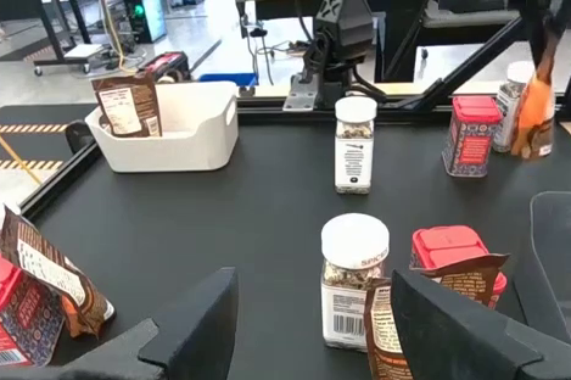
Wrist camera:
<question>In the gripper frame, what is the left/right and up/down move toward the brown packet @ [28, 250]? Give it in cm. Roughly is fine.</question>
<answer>Left 20 centimetres / down 7 centimetres.</answer>
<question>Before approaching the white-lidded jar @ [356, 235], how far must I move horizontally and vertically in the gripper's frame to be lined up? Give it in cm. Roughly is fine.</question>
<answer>Right 4 centimetres / down 4 centimetres.</answer>
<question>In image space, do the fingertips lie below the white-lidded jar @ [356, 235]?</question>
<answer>Yes.</answer>
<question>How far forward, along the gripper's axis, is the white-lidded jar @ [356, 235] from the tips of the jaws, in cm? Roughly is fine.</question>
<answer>About 15 centimetres.</answer>
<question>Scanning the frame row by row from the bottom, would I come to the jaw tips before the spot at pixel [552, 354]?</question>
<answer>No.</answer>
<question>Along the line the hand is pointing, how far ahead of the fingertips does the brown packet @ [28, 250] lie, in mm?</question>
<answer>About 179 millimetres.</answer>
